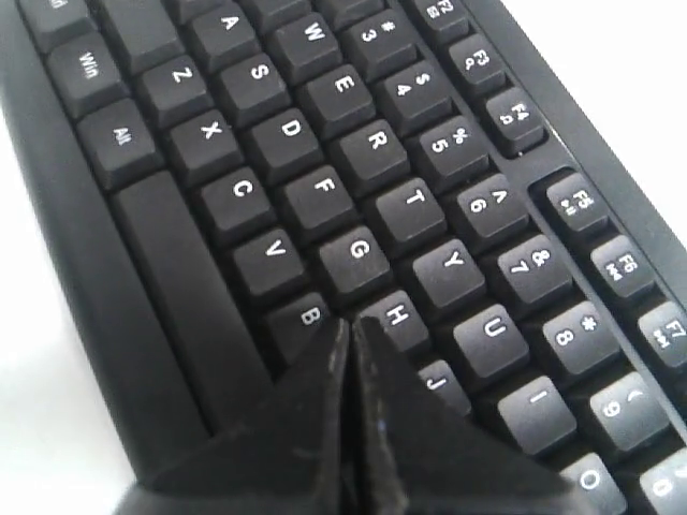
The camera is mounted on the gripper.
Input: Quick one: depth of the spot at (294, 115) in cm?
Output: 14.1
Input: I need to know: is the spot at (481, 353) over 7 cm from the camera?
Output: Yes
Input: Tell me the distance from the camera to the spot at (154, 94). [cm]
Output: 14.2
